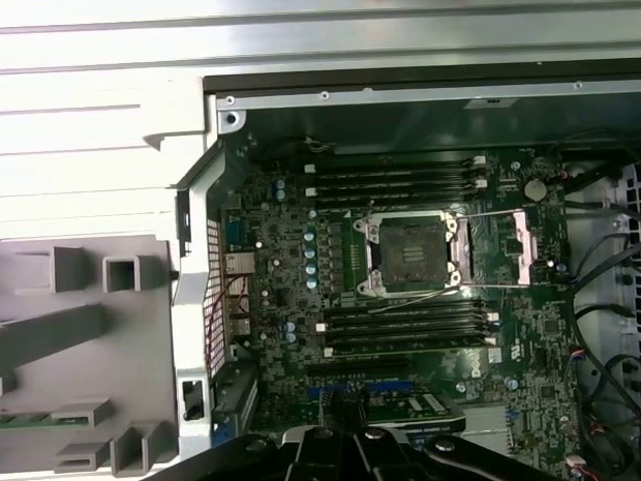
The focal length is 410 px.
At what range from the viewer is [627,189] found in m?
0.380

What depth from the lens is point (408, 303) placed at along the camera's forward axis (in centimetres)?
36.2

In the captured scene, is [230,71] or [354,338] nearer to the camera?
[354,338]

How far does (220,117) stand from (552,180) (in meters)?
0.305

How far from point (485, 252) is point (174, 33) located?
354mm

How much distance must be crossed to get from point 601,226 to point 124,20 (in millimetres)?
492

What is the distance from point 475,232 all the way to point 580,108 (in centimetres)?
13.7

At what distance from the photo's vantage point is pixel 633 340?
0.379 meters

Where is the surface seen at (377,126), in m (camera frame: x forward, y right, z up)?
(0.281, 0.039, 0.078)

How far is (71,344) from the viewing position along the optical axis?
0.325 meters

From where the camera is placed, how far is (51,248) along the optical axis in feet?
1.086

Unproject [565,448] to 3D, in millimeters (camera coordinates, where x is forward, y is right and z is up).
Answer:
(363, 219, -186)

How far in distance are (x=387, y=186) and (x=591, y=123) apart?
0.162m

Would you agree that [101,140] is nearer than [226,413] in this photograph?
No

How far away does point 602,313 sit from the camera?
0.383m

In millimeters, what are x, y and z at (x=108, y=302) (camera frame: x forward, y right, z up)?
(370, -194, -57)

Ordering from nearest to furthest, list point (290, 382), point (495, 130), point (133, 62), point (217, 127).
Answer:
point (217, 127)
point (495, 130)
point (290, 382)
point (133, 62)

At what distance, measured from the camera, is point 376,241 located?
0.363 m

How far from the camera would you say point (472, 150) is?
37.0 centimetres

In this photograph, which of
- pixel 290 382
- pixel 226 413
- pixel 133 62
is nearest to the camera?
pixel 226 413

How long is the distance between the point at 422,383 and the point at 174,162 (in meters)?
0.277

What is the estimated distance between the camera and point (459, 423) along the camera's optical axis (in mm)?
292

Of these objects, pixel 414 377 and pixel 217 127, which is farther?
pixel 414 377
